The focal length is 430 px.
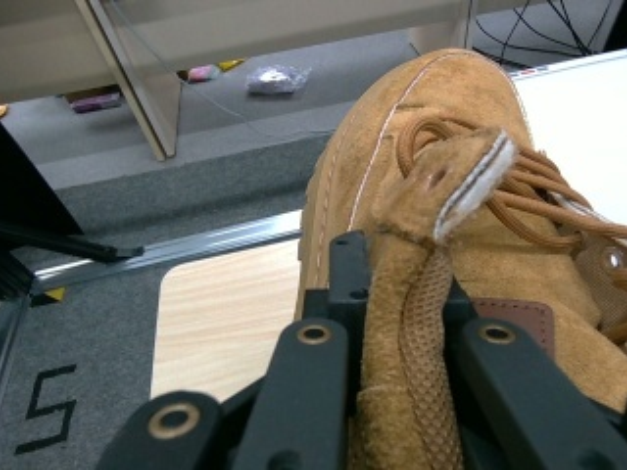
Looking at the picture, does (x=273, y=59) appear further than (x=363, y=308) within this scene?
Yes

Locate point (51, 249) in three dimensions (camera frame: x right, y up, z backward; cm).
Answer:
(-75.3, -4.3, -128.0)

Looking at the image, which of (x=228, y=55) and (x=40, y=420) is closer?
(x=40, y=420)

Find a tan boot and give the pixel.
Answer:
(439, 196)

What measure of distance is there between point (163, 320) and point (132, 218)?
45.63 inches

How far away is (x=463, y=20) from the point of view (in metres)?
1.484

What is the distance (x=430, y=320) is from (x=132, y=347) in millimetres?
1240

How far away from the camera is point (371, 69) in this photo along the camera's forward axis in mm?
1961

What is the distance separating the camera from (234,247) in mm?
1335

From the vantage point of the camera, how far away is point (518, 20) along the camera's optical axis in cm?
183.1

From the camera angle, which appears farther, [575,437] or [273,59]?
[273,59]

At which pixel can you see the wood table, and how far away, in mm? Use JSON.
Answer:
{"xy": [224, 314], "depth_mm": 435}

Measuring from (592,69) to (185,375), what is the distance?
0.449 meters

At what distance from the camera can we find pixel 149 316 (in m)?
1.228

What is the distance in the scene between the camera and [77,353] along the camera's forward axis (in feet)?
3.896

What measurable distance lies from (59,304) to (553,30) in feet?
6.998

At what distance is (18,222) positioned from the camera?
1.245 metres

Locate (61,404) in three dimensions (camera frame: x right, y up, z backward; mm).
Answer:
(-623, -422, -1097)

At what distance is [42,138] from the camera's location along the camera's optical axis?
6.385 ft
